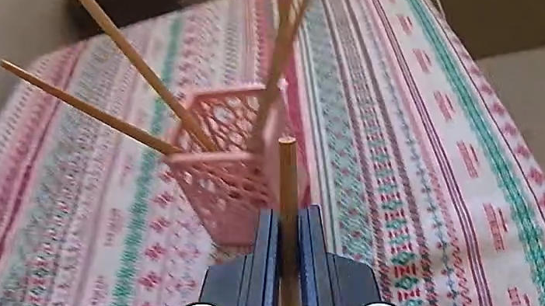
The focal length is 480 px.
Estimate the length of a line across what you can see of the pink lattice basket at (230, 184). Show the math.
Real size ≈ 12.1 cm
Edge pixels: (214, 242), (234, 87)
Size in pixels = √((234 − 214)² + (242 − 87)²) = 156 px
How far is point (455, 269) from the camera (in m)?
0.299
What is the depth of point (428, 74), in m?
0.465
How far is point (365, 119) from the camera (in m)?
0.439
